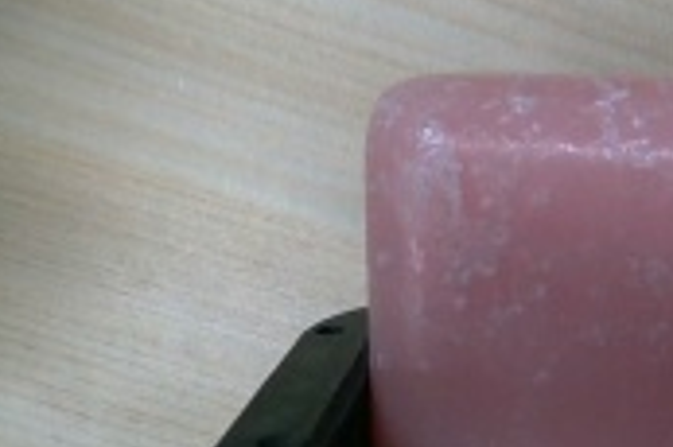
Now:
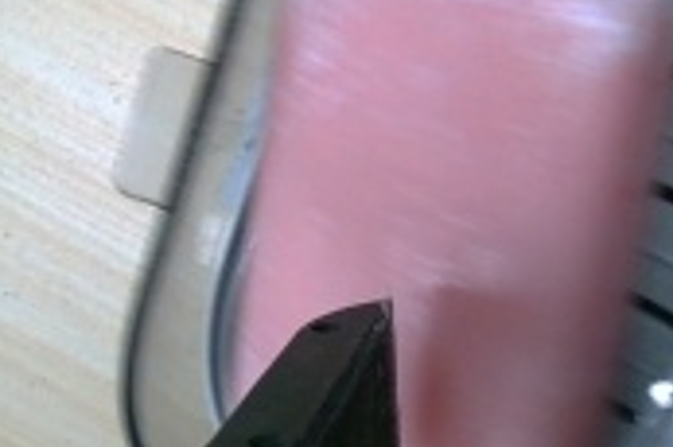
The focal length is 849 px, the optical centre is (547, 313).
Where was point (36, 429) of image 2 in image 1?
out of view
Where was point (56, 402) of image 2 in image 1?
out of view
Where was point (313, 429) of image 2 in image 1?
on the gripper
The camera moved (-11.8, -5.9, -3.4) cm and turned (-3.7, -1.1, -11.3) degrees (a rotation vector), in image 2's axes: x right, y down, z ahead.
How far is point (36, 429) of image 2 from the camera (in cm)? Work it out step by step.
Same point in image 1: out of view, so can't triangulate
Depth ≈ 20.1 cm
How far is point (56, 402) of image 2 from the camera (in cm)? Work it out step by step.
Same point in image 1: out of view, so can't triangulate
Depth ≈ 19.8 cm
